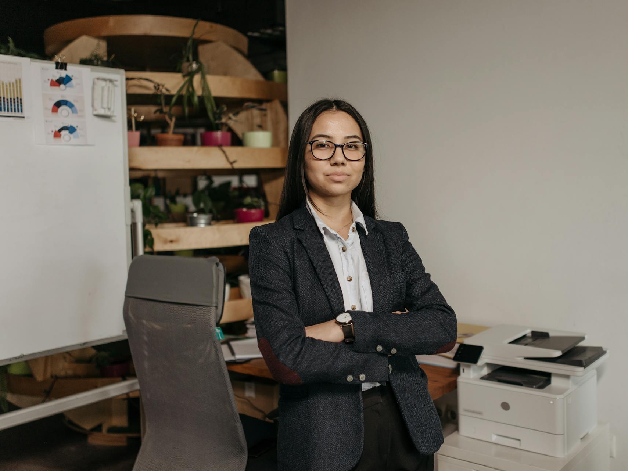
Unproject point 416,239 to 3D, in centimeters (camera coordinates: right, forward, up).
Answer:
(49, 277, -2)

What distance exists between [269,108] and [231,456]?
2.15 m

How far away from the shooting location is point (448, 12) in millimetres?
2566

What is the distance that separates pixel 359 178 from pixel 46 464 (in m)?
2.53

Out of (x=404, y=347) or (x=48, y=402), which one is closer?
(x=404, y=347)

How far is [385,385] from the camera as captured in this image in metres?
1.46

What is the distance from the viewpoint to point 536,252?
2.38m

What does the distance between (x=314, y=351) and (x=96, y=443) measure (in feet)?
8.14

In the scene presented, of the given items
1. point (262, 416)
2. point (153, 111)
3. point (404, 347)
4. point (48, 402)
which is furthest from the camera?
point (153, 111)

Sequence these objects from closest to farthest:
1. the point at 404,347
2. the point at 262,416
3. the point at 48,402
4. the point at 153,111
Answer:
the point at 404,347
the point at 48,402
the point at 262,416
the point at 153,111

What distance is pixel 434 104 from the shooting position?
8.67 feet

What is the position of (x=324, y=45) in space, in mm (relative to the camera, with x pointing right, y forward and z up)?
(54, 3039, 990)

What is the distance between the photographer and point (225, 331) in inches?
130

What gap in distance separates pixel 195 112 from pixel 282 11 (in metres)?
0.88

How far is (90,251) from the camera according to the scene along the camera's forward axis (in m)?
2.42

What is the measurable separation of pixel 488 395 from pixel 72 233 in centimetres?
171

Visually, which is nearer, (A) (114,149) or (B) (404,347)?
(B) (404,347)

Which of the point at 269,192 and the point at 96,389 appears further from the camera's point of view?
the point at 269,192

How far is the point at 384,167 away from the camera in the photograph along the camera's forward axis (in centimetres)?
284

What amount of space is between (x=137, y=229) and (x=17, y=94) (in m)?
0.72

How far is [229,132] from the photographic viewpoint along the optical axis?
3.39 m

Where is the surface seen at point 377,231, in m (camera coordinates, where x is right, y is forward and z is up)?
(0.17, 1.61, 0.01)

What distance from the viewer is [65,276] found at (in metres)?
2.35
